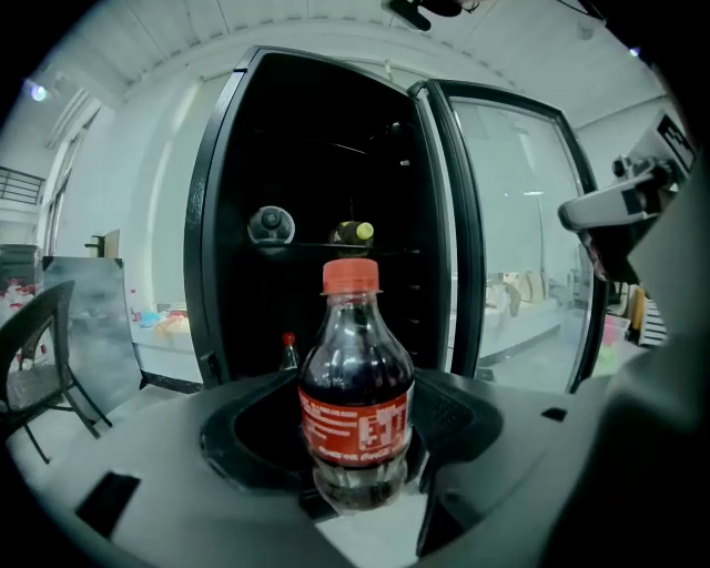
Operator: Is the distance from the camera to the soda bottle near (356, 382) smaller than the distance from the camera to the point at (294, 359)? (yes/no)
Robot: yes
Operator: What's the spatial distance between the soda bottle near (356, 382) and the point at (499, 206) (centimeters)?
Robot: 185.2 centimetres
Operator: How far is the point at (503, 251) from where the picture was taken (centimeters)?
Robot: 117.6 centimetres
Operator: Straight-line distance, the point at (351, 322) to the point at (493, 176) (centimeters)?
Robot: 193.0 centimetres
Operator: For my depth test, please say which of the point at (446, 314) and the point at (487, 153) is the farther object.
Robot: the point at (487, 153)
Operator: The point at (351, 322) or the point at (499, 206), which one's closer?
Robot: the point at (351, 322)
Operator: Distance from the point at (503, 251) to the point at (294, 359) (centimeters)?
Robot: 173.3 centimetres
